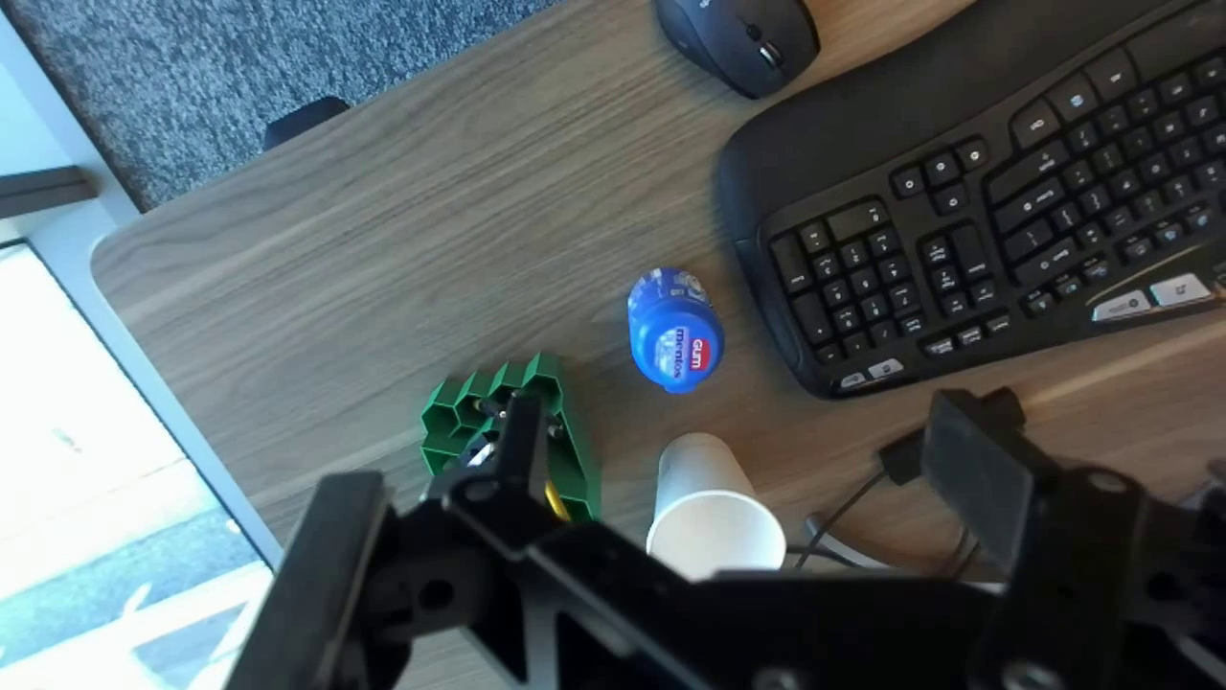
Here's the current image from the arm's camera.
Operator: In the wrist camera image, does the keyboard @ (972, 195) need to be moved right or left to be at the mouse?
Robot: Left.
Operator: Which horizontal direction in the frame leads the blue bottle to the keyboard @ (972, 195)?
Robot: Right.
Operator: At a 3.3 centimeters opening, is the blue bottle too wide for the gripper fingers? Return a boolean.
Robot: True
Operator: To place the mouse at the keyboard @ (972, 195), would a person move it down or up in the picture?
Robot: Down.
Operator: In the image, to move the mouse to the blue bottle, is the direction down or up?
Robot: Down.
